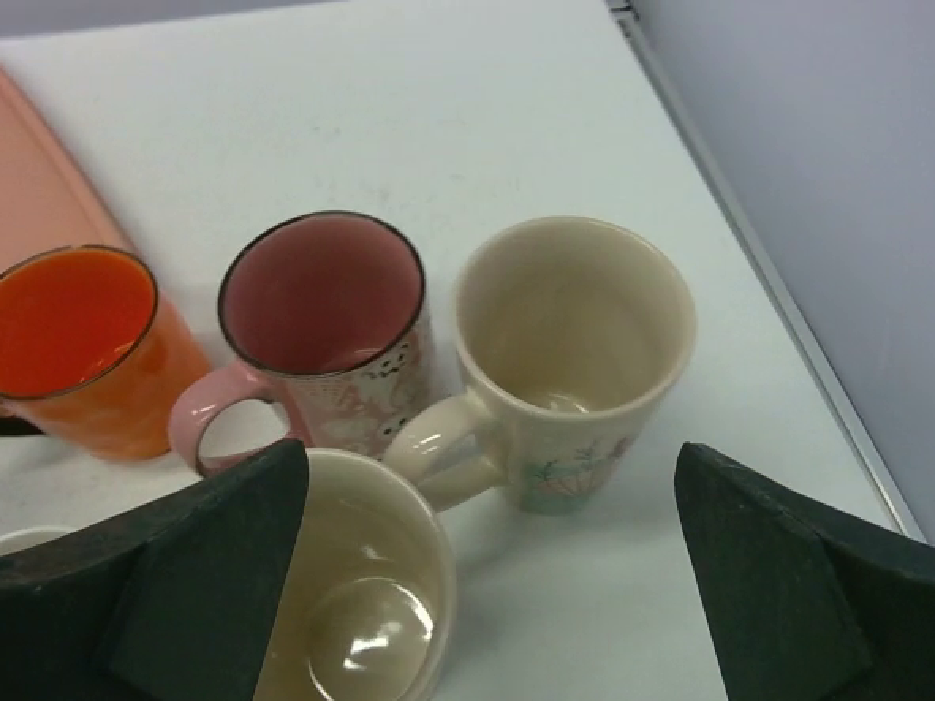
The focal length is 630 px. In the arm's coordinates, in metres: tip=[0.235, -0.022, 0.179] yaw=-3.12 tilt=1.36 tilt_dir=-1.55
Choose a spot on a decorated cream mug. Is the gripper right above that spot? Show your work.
Decorated cream mug: pixel (575, 315)
Going straight down, the gripper lands at: (491, 590)
Offset right in the image ≈ 0.038 m
Offset up in the image ≈ 0.111 m
Image right, in the arm's axes = (cos(yaw), sin(yaw)) = (cos(-3.12), sin(-3.12)) = (-1.000, -0.022)
Image up, in the arm's axes = (-sin(yaw), cos(yaw)) = (0.022, -1.000)
Move = offset right × image right + offset up × image up = 0.038 × (-1.000, -0.022) + 0.111 × (0.022, -1.000) = (-0.036, -0.112) m
New position = tip + move = (0.235, -0.022) + (-0.036, -0.112) = (0.199, -0.134) m
Distance to move = √((-0.036)² + (-0.112)²) = 0.118 m
Lined up (within 0.02 m)? 0.118 ≥ 0.02, so no
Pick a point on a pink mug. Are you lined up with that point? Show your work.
Pink mug: pixel (321, 299)
Going straight down, the gripper lands at: (491, 590)
Offset right in the image ≈ -0.088 m
Offset up in the image ≈ 0.132 m
Image right, in the arm's axes = (cos(yaw), sin(yaw)) = (cos(-3.12), sin(-3.12)) = (-1.000, -0.022)
Image up, in the arm's axes = (-sin(yaw), cos(yaw)) = (0.022, -1.000)
Move = offset right × image right + offset up × image up = -0.088 × (-1.000, -0.022) + 0.132 × (0.022, -1.000) = (0.091, -0.130) m
New position = tip + move = (0.235, -0.022) + (0.091, -0.130) = (0.326, -0.152) m
Distance to move = √(0.091² + (-0.130)²) = 0.159 m
Lined up (within 0.02 m)? 0.159 ≥ 0.02, so no
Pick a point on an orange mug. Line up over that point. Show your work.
Orange mug: pixel (89, 320)
Going straight down, the gripper lands at: (491, 590)
Offset right in the image ≈ -0.215 m
Offset up in the image ≈ 0.128 m
Image right, in the arm's axes = (cos(yaw), sin(yaw)) = (cos(-3.12), sin(-3.12)) = (-1.000, -0.022)
Image up, in the arm's axes = (-sin(yaw), cos(yaw)) = (0.022, -1.000)
Move = offset right × image right + offset up × image up = -0.215 × (-1.000, -0.022) + 0.128 × (0.022, -1.000) = (0.218, -0.123) m
New position = tip + move = (0.235, -0.022) + (0.218, -0.123) = (0.453, -0.145) m
Distance to move = √(0.218² + (-0.123)²) = 0.250 m
Lined up before moving (within 0.02 m)? 0.250 ≥ 0.02, so no
